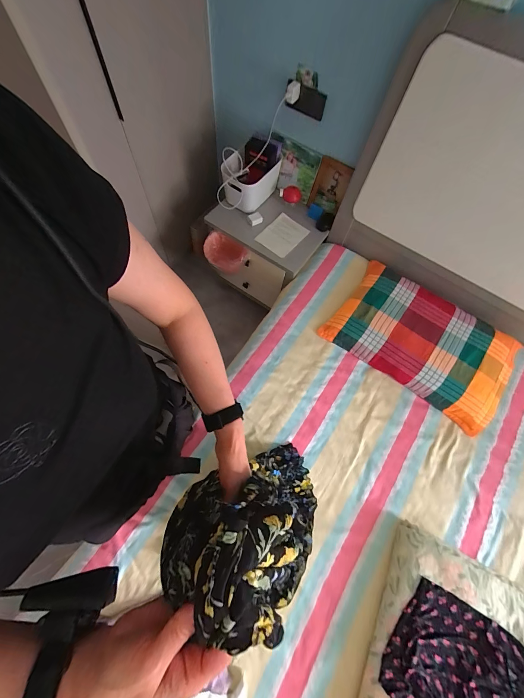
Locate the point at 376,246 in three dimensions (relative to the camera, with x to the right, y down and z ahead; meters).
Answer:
(0.446, -0.402, 1.101)

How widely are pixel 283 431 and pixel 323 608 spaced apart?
0.472 metres

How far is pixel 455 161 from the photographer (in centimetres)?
91.9

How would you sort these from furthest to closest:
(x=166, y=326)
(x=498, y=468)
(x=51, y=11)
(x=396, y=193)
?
(x=396, y=193)
(x=498, y=468)
(x=51, y=11)
(x=166, y=326)

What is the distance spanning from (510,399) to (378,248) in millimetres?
714

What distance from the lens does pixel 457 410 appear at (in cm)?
95.9

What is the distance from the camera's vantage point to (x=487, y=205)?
1066mm

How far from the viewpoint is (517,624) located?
0.704 m

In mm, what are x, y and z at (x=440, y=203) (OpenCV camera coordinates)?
(685, -558, 1082)

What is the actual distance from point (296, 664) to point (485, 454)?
82.5cm

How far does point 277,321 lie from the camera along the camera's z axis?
1.060 meters

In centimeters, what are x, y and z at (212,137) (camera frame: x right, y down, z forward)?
(-20.6, -87.5, 116.7)

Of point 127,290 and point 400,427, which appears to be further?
point 400,427

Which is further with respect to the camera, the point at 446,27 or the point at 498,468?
the point at 498,468

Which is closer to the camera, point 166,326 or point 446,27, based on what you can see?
point 166,326

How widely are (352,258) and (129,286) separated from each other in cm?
106.3

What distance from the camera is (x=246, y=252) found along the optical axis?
3.803 ft

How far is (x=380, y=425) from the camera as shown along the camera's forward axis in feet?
3.145

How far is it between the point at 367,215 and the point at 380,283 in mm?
268

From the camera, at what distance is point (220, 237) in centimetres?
116.2

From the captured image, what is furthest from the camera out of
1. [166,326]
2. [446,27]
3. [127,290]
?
[446,27]

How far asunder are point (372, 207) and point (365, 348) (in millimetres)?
531

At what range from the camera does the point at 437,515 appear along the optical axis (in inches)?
33.81
